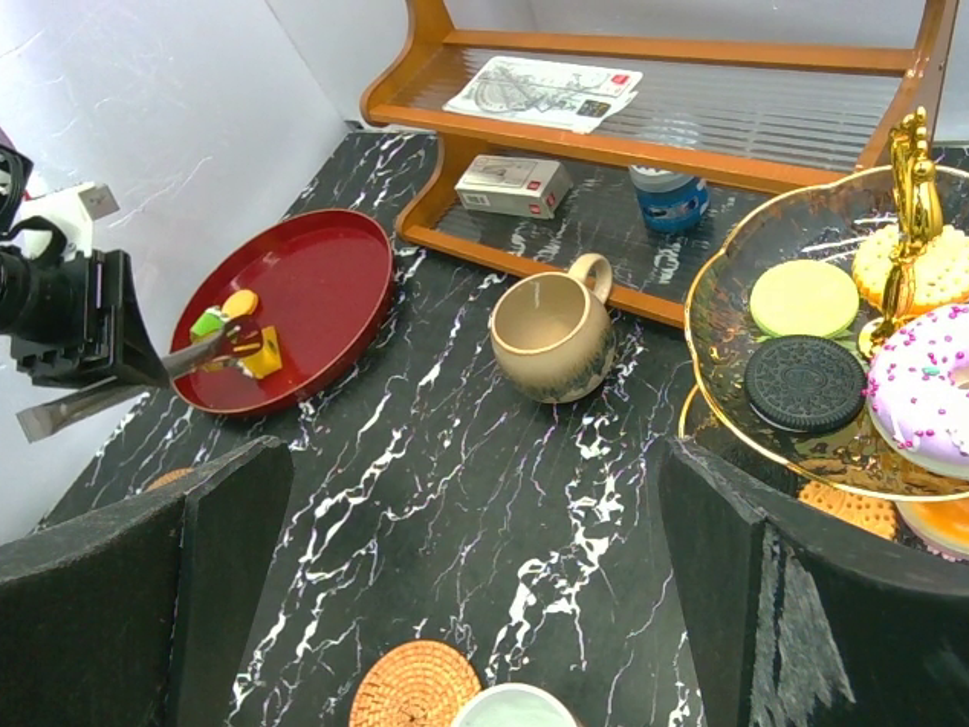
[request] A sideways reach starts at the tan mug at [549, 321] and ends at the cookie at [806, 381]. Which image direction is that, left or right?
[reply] Right.
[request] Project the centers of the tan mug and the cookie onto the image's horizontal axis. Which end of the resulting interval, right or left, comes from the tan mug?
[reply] Left.
